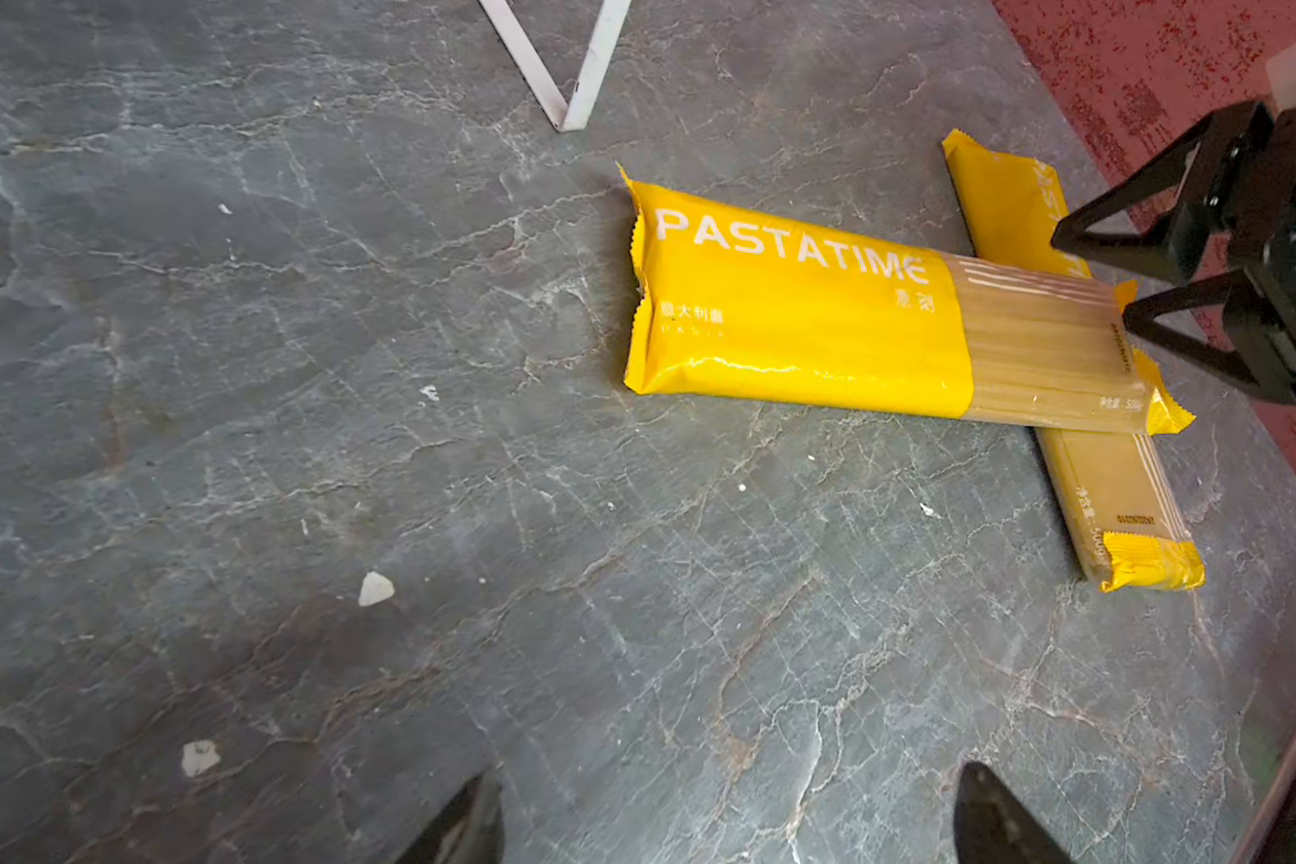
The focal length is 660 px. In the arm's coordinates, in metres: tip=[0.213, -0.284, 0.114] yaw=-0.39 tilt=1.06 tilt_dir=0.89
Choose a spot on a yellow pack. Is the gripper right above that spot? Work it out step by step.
Yellow pack: pixel (784, 309)
Going straight down, the gripper lands at: (539, 822)
Gap right in the picture ≈ 0.067 m
Gap up in the picture ≈ 0.167 m
Picture right, in the arm's axes = (cos(yaw), sin(yaw)) = (cos(-0.39), sin(-0.39)) = (0.925, -0.380)
Picture up, in the arm's axes = (-sin(yaw), cos(yaw)) = (0.380, 0.925)
Move = gap right · picture right + gap up · picture up = 0.067 · (0.925, -0.380) + 0.167 · (0.380, 0.925) = (0.125, 0.129) m
Target = tip + move = (0.213, -0.284) + (0.125, 0.129) = (0.338, -0.155) m
Length of the move = √(0.125² + 0.129²) = 0.180 m
Lined up (within 0.02 m)? 0.180 ≥ 0.02, so no
